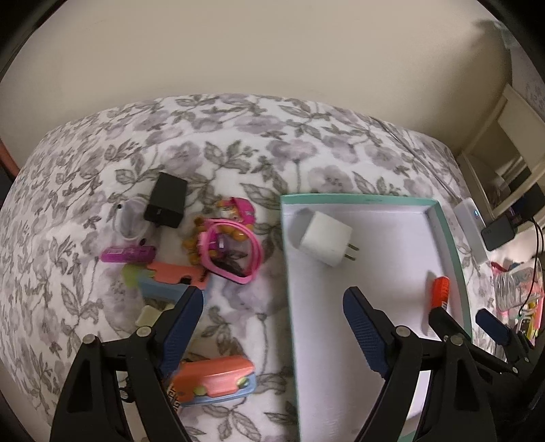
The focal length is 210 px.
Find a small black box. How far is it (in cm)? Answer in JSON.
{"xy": [167, 198], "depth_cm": 19.5}
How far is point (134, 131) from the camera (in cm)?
29.2
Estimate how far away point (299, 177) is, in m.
0.257
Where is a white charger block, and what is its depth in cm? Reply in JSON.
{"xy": [326, 238], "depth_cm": 19.2}
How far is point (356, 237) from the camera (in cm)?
22.3
